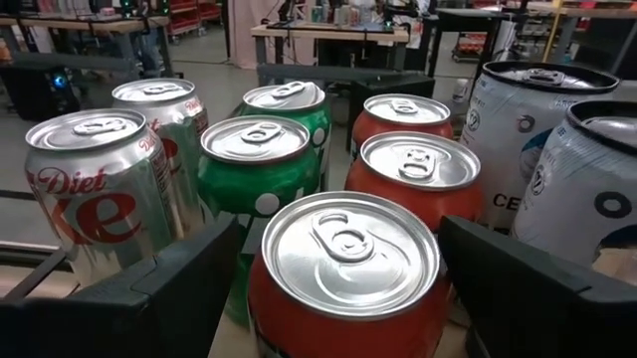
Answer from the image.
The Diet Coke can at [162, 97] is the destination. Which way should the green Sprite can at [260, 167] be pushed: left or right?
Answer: left
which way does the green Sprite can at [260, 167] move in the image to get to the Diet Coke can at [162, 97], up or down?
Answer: up
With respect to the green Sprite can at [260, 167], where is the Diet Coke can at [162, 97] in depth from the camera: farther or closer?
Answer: farther
